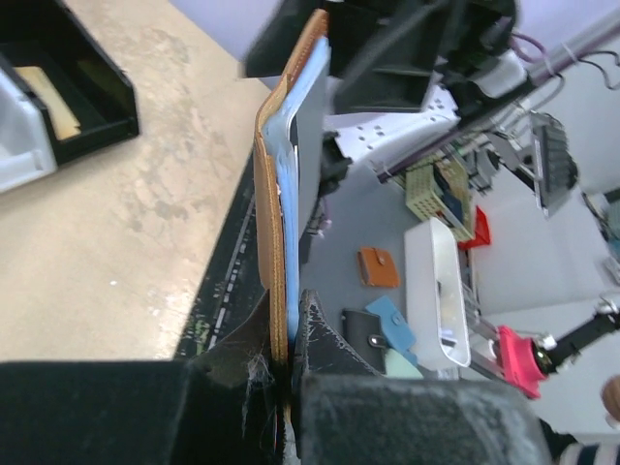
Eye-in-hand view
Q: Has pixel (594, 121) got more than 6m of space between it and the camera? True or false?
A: False
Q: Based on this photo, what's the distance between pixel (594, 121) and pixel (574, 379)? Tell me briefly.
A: Somewhere around 1.626m.
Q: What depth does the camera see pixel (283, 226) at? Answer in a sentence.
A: The depth is 0.095m.
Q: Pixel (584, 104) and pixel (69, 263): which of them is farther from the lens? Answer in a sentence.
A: That would be pixel (584, 104).
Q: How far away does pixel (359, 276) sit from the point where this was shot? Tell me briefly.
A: Depth: 0.737m.
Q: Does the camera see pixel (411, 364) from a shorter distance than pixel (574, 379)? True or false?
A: True
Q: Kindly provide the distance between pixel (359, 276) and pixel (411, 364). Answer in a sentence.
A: It's about 0.186m.
